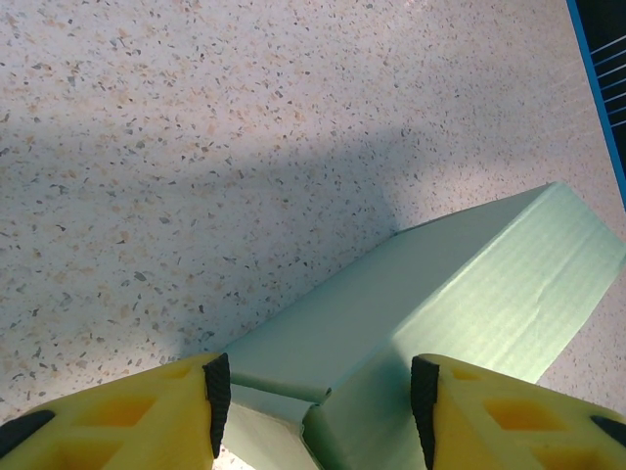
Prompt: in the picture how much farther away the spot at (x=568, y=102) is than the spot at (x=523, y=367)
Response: approximately 34 cm

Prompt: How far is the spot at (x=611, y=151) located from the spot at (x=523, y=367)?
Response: approximately 54 cm

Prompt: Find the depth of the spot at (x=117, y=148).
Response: approximately 16 cm

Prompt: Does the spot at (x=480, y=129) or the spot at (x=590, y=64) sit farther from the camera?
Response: the spot at (x=590, y=64)

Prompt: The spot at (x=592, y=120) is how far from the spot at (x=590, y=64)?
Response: approximately 12 cm

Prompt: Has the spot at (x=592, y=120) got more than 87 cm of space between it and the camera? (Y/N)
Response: N

